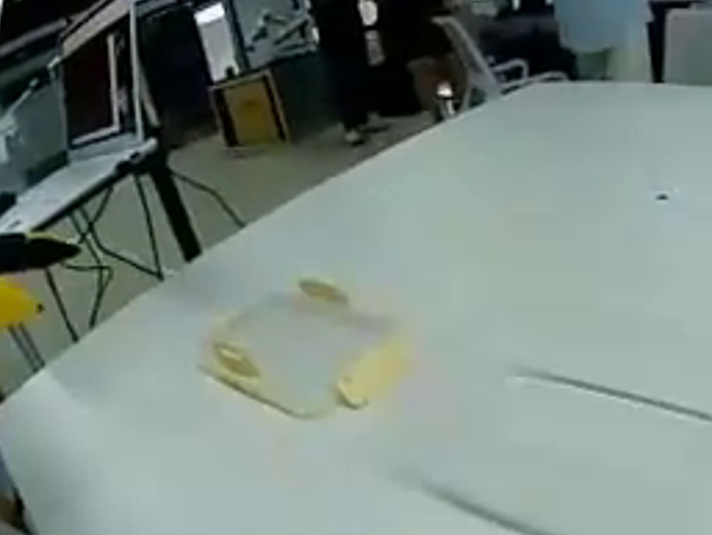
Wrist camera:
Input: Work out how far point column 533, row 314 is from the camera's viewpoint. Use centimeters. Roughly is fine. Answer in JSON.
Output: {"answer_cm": 41}
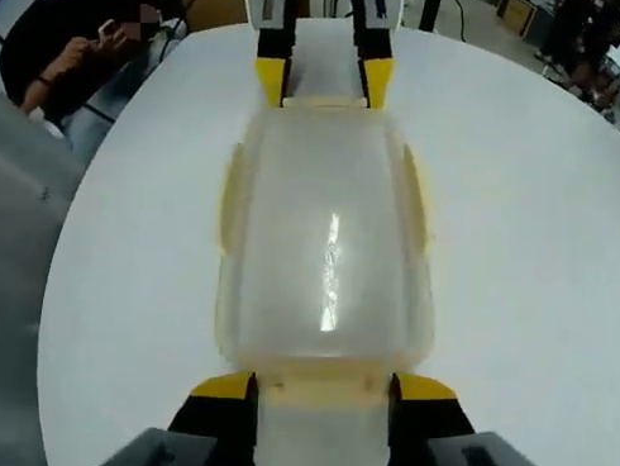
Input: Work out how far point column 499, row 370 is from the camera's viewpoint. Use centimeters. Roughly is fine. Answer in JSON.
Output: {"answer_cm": 11}
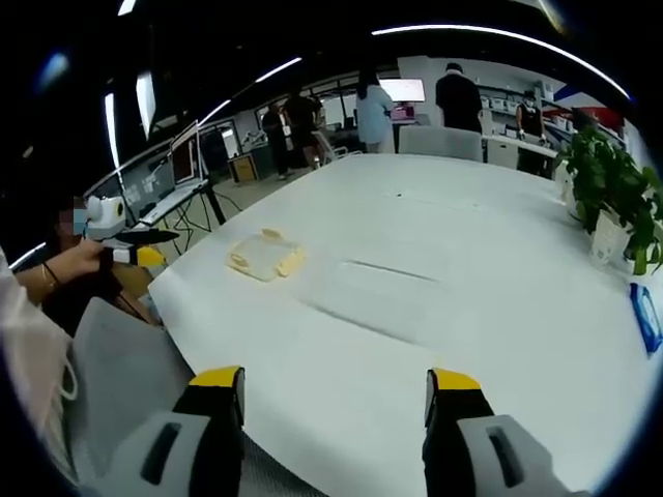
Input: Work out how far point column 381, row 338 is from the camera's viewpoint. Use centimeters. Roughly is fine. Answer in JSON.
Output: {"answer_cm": 24}
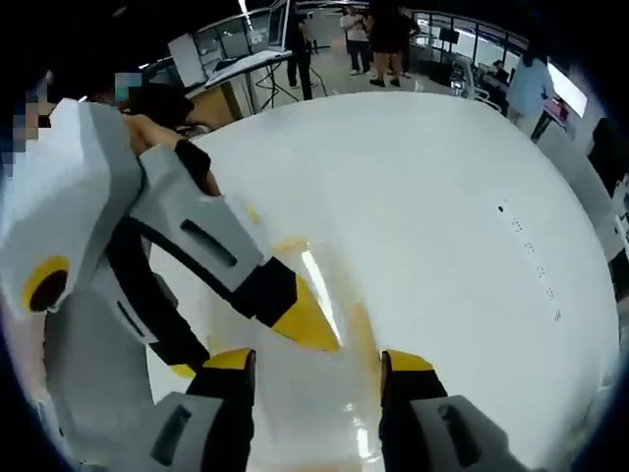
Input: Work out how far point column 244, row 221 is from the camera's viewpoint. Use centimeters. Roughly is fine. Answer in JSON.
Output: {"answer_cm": 8}
